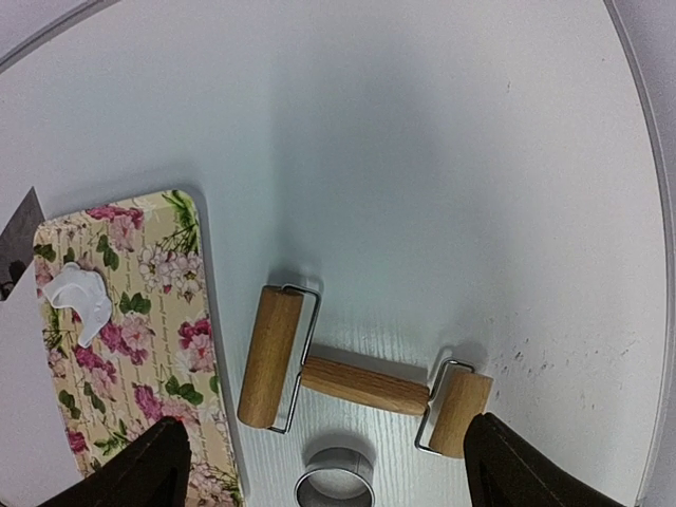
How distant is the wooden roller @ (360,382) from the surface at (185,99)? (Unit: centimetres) approx. 27.0 centimetres
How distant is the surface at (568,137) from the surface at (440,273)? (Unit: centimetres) approx. 15.2 centimetres
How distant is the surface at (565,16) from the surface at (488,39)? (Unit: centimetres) approx. 9.1 centimetres
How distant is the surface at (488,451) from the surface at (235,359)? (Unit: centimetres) approx. 22.8 centimetres
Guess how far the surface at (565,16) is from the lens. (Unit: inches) approx. 9.1 inches
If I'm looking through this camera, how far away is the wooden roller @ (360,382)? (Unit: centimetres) approx. 23.5 centimetres
